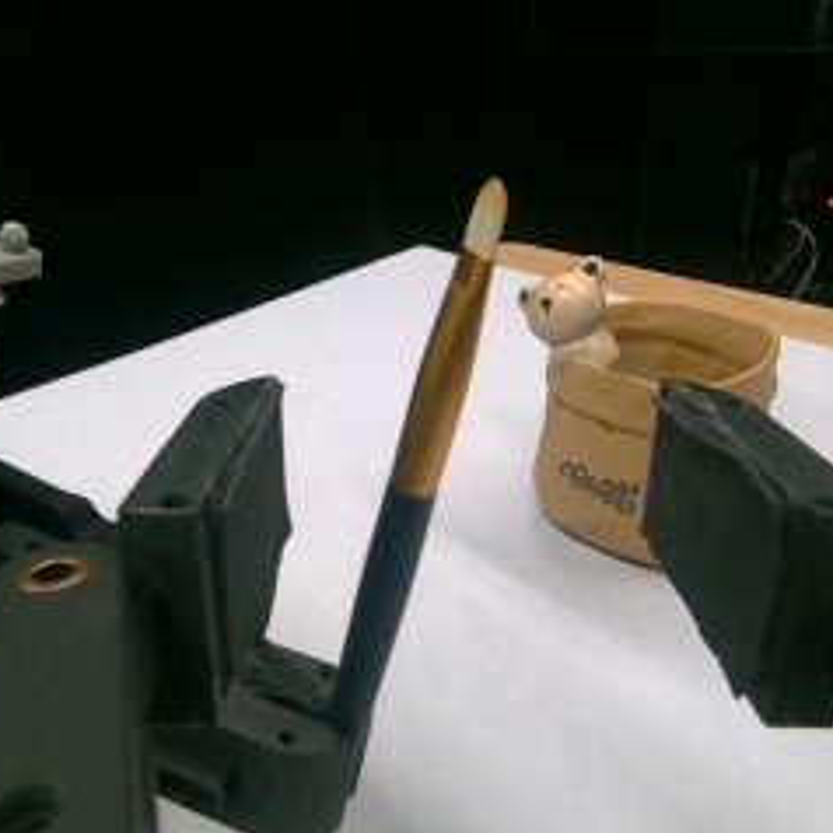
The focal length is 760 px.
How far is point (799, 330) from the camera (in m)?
0.470
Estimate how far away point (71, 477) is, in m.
0.378
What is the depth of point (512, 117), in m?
1.492
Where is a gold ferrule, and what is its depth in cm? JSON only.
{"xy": [442, 383], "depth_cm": 10.2}
